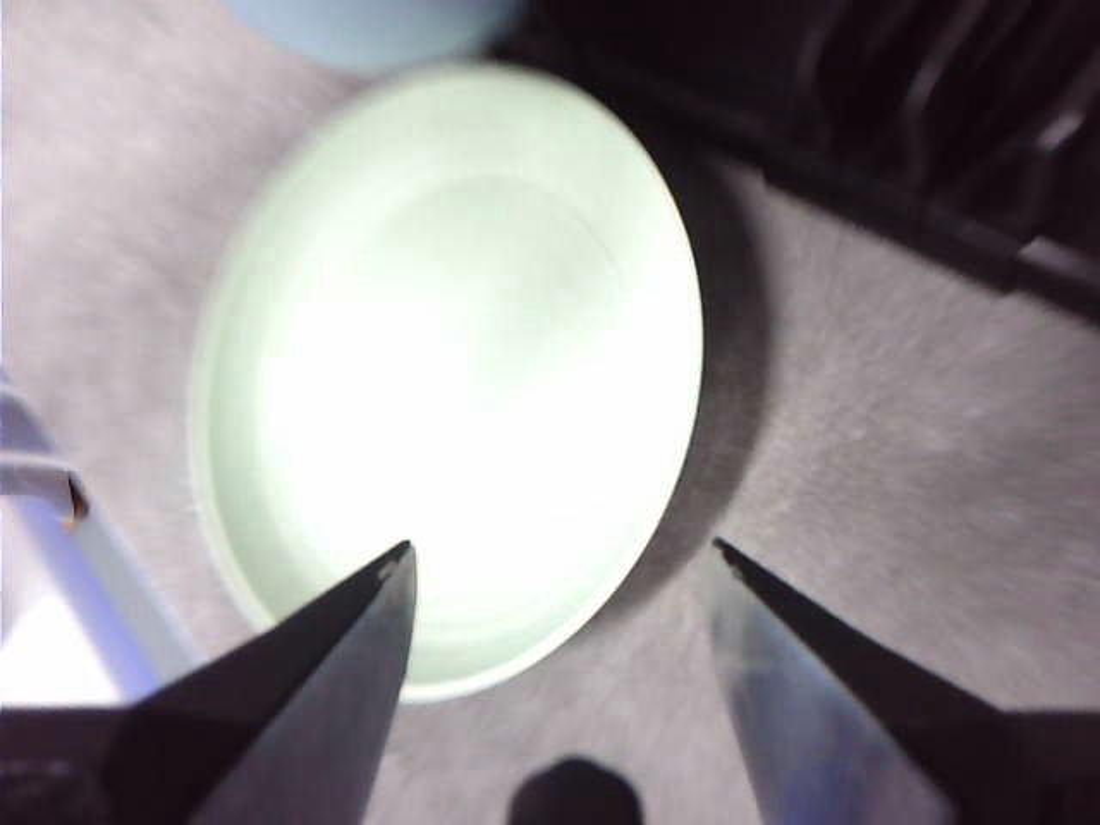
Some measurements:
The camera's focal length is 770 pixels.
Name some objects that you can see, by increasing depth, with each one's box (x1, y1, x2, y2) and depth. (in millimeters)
black dish rack: [498, 0, 1100, 321], 167 mm
light green plate: [191, 65, 701, 701], 277 mm

